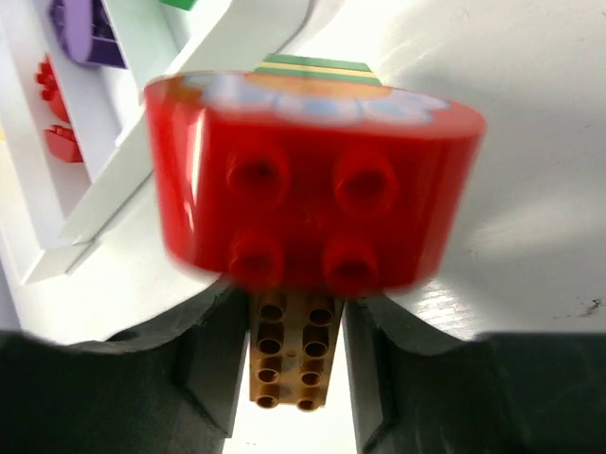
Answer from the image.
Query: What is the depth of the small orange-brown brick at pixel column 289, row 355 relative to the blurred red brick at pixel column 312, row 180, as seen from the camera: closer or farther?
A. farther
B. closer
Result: A.
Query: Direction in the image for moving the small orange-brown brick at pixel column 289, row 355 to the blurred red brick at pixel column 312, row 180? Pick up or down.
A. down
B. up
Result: B.
